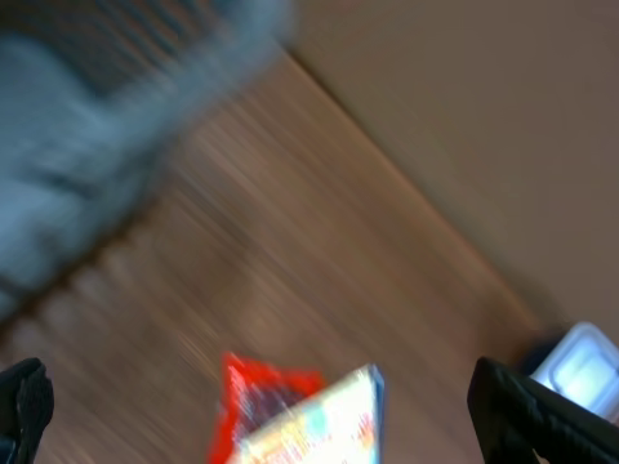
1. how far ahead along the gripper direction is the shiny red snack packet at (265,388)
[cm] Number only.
25.2
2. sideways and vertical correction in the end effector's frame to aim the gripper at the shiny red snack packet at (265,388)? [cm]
right 0.4, down 26.8
